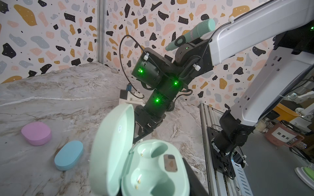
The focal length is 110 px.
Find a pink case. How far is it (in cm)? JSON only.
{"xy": [36, 133], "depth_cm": 25.3}
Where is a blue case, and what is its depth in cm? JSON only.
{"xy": [68, 155], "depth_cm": 24.0}
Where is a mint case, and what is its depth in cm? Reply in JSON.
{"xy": [147, 168], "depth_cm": 6.6}
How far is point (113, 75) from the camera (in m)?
0.632
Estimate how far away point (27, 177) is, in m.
0.210
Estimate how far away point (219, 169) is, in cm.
35.3
